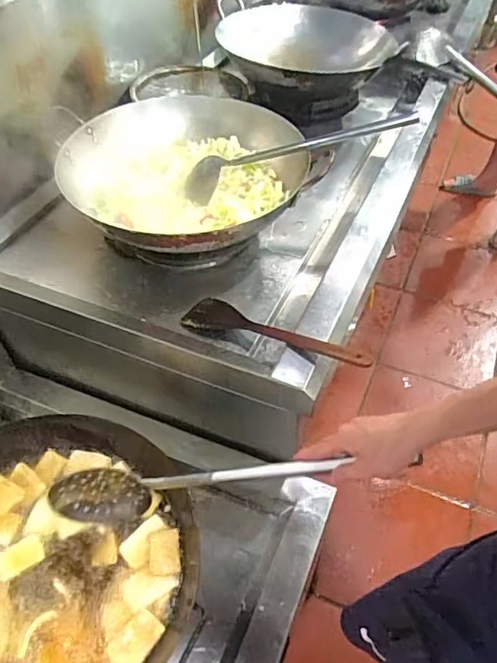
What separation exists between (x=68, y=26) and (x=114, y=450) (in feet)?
3.356

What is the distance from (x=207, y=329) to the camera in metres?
0.939

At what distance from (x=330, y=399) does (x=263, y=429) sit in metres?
0.810

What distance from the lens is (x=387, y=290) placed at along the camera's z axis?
2.103 metres

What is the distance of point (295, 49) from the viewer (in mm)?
1643

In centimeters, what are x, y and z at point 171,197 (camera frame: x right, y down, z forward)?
(-16.3, -29.1, 111.9)

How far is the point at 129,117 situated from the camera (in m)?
1.171

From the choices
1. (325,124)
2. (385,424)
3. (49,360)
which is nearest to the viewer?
(385,424)

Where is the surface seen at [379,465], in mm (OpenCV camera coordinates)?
(138, 140, 529)

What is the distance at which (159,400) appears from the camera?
3.477ft

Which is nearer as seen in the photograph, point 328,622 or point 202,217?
point 202,217

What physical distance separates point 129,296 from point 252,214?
0.292 m

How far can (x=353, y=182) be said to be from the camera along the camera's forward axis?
1321 millimetres

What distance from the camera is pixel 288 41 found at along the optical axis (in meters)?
1.618

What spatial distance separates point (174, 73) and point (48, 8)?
1.110 ft

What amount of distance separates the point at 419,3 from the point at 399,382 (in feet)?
4.847

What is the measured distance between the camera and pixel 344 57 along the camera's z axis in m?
1.454

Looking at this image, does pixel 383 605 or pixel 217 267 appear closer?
pixel 383 605

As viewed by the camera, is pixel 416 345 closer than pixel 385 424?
No

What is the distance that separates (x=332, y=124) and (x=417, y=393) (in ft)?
3.094

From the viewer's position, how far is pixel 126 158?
1.129 metres

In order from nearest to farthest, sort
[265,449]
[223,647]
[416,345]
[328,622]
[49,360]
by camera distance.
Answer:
[223,647] → [265,449] → [49,360] → [328,622] → [416,345]

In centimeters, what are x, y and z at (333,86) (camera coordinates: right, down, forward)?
(23.6, -67.1, 140.0)
